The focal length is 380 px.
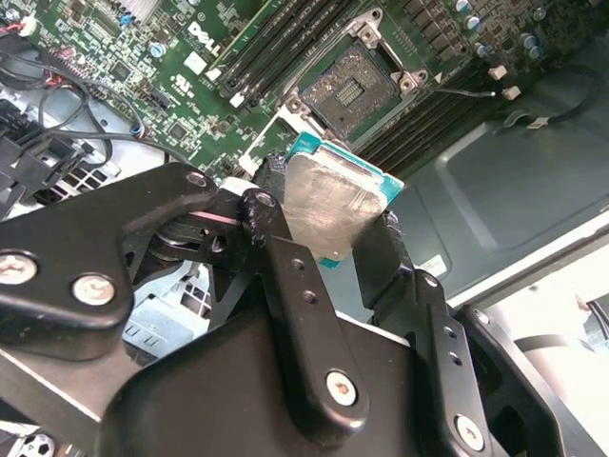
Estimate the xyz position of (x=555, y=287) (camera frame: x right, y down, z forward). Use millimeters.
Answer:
(256, 61, 379)

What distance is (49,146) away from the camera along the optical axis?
25.6cm

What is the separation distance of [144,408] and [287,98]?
0.26 metres

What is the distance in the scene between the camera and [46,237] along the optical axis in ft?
0.21

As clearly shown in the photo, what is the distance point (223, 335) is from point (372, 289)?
0.07 metres

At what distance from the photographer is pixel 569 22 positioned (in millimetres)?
258

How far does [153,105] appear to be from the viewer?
0.30 meters

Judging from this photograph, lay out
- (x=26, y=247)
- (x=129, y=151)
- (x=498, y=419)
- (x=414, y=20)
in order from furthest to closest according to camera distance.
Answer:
(x=129, y=151)
(x=414, y=20)
(x=498, y=419)
(x=26, y=247)

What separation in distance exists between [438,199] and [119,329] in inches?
10.32

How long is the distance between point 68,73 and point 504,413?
333mm

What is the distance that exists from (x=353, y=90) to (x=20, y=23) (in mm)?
238

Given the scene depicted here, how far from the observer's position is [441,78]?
0.923 ft

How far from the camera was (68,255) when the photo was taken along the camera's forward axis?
0.212ft

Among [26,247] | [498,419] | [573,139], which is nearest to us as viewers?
[26,247]

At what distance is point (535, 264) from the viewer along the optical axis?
0.19 meters

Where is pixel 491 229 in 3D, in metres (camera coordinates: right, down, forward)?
(0.116, 0.002, 0.231)

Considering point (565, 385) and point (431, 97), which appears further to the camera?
point (565, 385)

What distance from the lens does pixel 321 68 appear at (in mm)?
277

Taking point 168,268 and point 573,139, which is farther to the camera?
point 573,139

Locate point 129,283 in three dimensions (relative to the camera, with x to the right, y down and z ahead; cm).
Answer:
(-3.1, 1.0, 6.7)

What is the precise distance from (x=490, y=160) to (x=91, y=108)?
31.8cm

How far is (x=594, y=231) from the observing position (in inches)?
7.04
